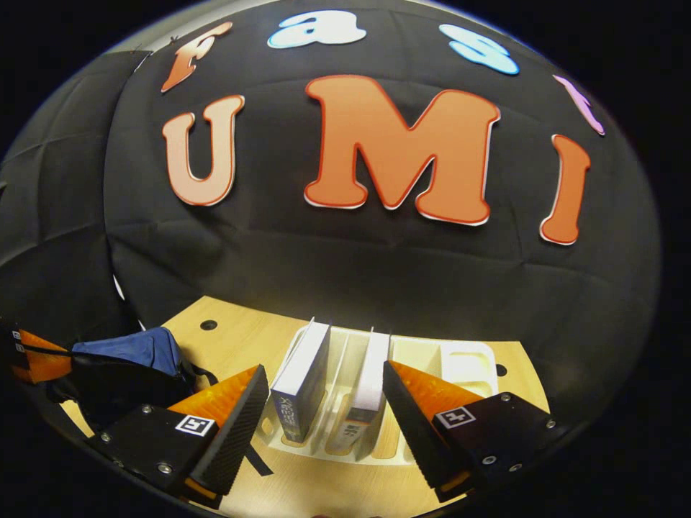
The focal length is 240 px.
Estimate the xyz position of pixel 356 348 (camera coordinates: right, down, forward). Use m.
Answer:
(0.023, 0.176, 0.374)

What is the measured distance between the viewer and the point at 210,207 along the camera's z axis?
492 mm

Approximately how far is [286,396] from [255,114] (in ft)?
1.761

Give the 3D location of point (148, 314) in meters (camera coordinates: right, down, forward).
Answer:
(-0.784, 0.255, 0.650)

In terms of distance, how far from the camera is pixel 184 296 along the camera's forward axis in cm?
68.2

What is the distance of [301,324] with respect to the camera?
641 mm

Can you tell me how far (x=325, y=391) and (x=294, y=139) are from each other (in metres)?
0.563

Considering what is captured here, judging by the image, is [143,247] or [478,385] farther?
[143,247]

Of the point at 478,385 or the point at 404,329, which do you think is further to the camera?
the point at 404,329

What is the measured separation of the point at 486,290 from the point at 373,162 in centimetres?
38.6

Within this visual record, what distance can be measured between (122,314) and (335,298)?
32.56 inches

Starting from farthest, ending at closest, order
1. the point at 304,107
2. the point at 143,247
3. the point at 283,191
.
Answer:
the point at 143,247
the point at 283,191
the point at 304,107

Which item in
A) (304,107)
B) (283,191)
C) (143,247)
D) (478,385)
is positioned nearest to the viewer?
(478,385)

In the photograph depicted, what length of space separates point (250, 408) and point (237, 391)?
0.014m

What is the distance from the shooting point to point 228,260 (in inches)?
22.56

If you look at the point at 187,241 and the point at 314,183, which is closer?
the point at 314,183

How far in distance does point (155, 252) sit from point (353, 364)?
2.372 ft

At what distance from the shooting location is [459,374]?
0.282 metres

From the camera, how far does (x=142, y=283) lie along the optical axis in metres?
0.612

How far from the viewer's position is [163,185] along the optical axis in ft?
1.566

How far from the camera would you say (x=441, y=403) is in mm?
85

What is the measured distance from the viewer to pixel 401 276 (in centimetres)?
48.3

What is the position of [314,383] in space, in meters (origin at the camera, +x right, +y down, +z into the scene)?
(-0.037, 0.191, 0.266)
